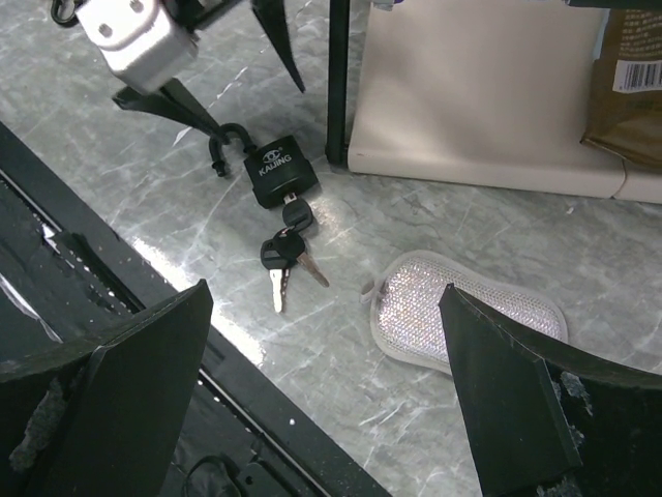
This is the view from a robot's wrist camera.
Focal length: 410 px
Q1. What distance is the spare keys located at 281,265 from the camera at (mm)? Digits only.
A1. 362

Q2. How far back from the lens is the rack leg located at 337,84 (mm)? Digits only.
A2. 335

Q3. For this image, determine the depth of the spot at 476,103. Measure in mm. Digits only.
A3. 358

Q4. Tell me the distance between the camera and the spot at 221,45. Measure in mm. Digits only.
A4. 433

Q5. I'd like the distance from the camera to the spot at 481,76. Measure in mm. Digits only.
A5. 364

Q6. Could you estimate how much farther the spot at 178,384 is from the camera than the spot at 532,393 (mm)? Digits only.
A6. 42

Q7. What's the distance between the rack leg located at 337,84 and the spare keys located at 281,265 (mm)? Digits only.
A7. 161

